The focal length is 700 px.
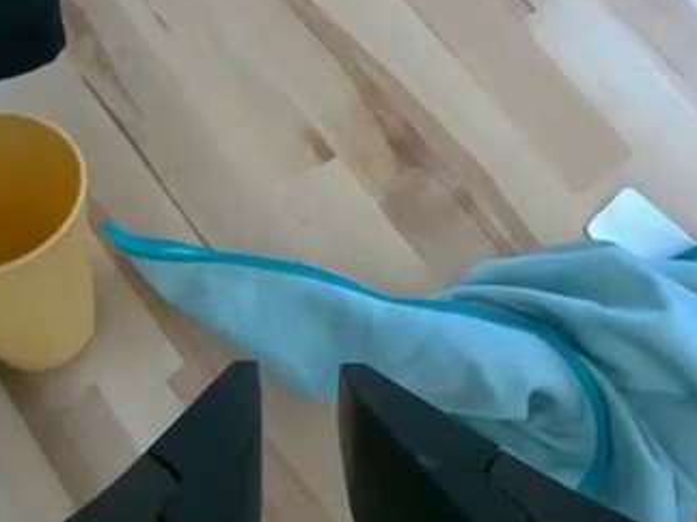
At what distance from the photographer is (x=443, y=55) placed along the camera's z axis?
41.3cm

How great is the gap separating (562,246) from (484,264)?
3.8cm

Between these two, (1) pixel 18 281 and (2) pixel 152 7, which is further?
(2) pixel 152 7

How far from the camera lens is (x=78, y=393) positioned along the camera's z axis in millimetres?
349

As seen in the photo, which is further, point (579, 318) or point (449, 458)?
point (579, 318)

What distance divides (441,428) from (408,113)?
33.4 centimetres

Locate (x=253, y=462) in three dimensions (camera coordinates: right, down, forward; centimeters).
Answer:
(-1.1, 2.2, 7.7)

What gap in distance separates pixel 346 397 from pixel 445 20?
13.98 inches

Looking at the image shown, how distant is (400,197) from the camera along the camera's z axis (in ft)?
1.282

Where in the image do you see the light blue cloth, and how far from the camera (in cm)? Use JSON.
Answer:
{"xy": [598, 372], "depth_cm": 35.1}

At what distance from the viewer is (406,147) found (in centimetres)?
39.8

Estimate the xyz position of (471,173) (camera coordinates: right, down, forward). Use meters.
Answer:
(0.065, -0.048, 0.398)

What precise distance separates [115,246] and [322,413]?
0.461ft

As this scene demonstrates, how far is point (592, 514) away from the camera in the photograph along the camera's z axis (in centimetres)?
6.8

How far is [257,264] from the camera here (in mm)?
360

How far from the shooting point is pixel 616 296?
33.8cm

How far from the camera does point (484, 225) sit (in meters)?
0.392

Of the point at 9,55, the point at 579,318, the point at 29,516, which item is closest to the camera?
the point at 9,55
